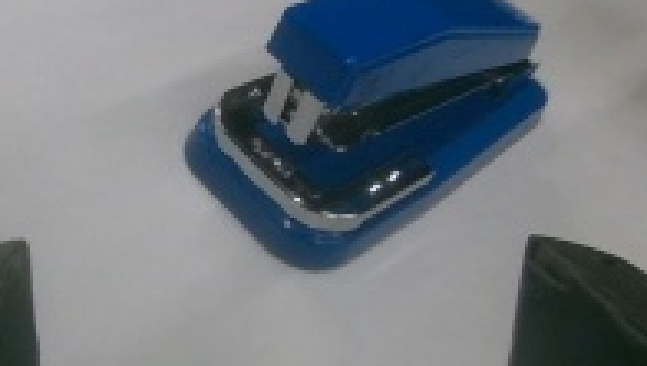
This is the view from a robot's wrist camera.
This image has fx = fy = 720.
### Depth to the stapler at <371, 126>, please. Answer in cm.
20.0

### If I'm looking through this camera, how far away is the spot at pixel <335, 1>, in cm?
17.8

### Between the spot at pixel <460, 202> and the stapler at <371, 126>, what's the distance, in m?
0.049

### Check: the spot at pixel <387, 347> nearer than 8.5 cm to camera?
nope

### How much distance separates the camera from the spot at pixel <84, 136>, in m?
0.196

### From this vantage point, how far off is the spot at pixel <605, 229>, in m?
0.248

